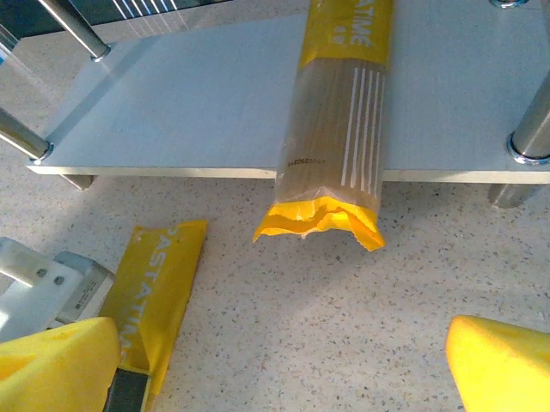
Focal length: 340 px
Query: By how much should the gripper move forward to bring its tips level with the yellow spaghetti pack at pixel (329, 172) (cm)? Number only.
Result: 13.4
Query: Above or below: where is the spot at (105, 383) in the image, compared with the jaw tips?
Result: Below.
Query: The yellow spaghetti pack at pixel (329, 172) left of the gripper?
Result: No.
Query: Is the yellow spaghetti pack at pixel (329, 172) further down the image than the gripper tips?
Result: No.
